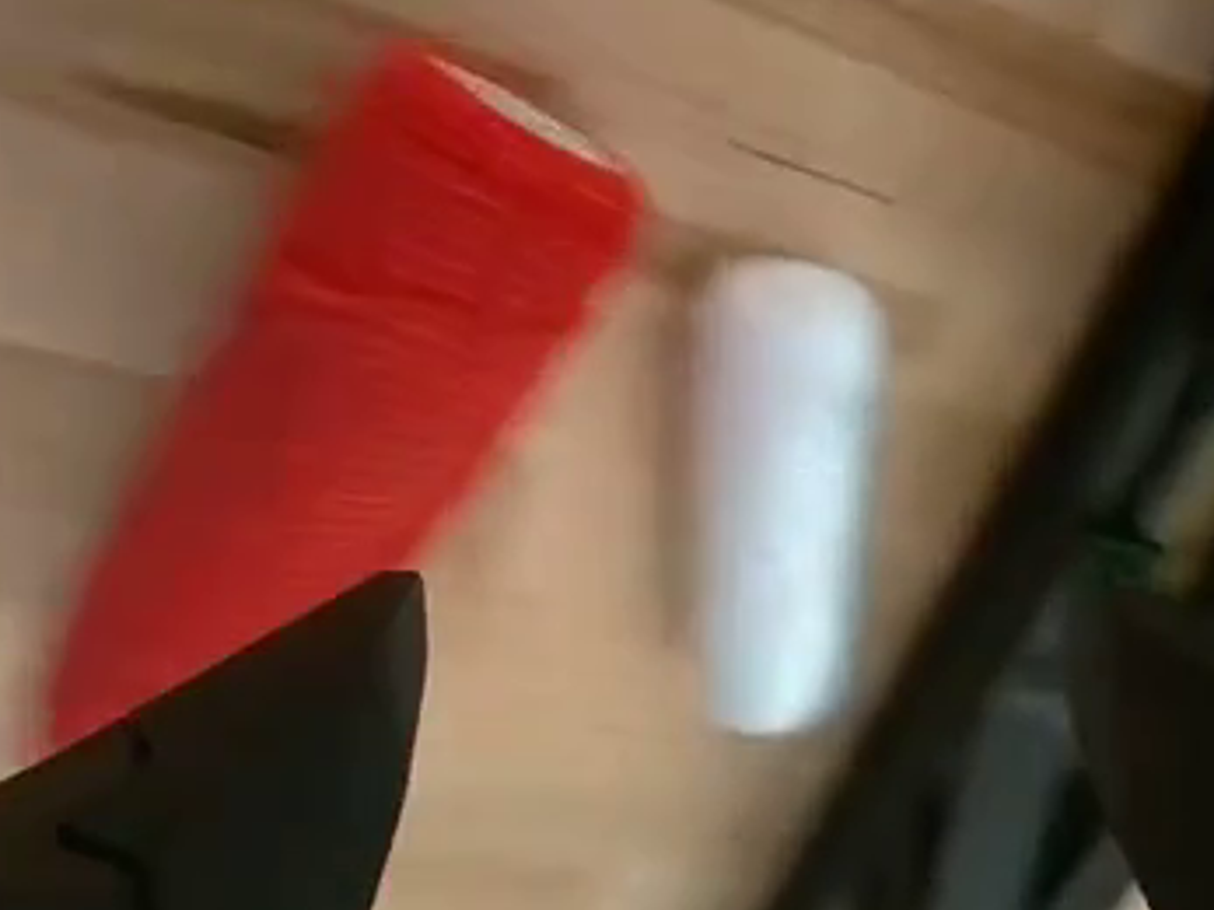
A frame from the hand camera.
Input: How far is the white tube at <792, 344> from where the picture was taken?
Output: ~18.9 cm
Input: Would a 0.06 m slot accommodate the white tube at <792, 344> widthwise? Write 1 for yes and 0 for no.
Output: 1
